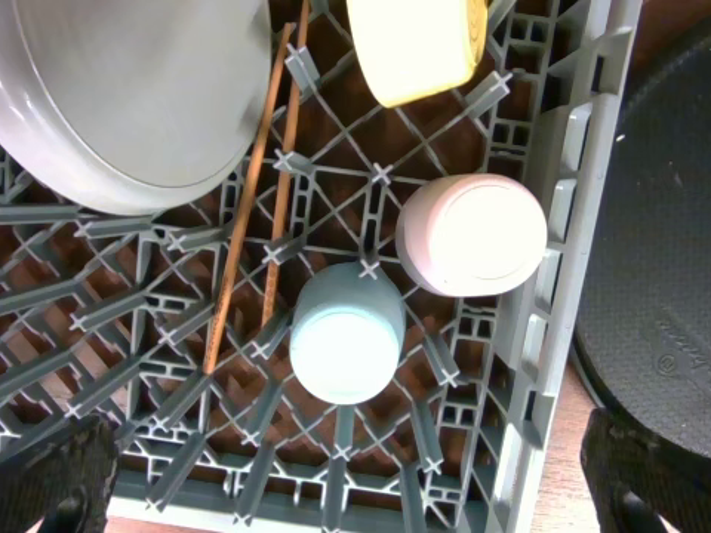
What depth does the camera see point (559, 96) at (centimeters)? About 31.0 cm.
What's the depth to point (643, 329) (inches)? About 13.8 in.
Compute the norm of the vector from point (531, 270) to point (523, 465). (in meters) About 0.120 m.
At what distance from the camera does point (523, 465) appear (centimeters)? About 27.2 cm.
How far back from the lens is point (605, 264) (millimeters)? About 346 mm.
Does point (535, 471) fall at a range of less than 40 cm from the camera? Yep.
